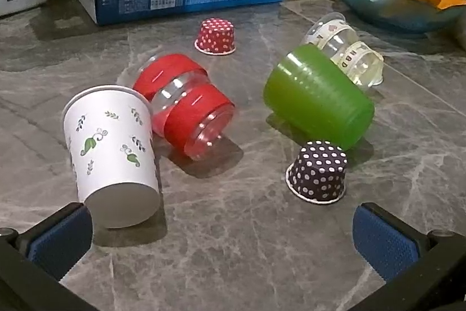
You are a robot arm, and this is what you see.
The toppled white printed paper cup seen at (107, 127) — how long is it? 9.8cm
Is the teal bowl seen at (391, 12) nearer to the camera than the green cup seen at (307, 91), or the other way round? the green cup
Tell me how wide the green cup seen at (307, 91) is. 6.2cm
